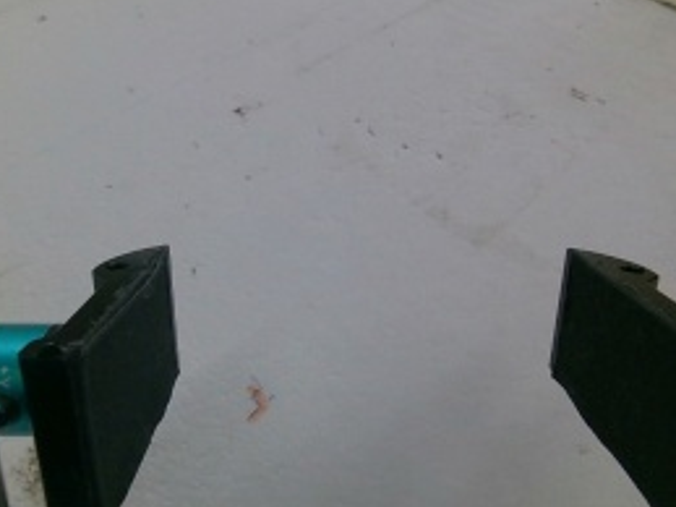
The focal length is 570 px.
Question: What distance is there between point (87,82) and point (163,490)? [cm] Return JSON.
Answer: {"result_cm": 20.4}

Question: Estimate the distance that separates point (210,152) and point (63,11). [cm] Return JSON.
Answer: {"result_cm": 16.5}

Question: Estimate how far from the lens point (163,490) is. [cm] Return JSON.
Answer: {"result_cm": 14.5}

Question: Between point (163,395) and point (421,205), how far is it? [cm] Return JSON.
Answer: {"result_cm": 13.6}

Question: At what distance from the camera does point (421,205) appear? [cm] Return JSON.
Answer: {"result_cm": 21.0}

